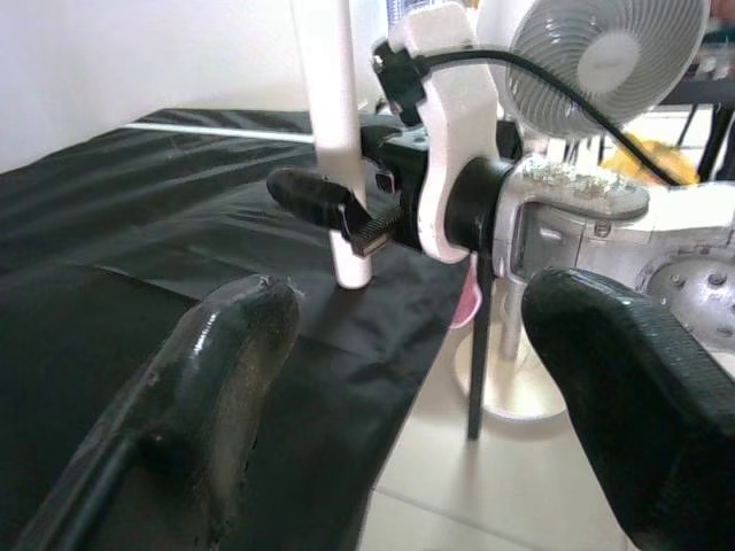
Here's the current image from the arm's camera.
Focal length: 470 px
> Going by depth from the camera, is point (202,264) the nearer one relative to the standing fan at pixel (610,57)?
Yes
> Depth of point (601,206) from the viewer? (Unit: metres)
0.179
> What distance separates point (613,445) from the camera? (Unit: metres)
0.070
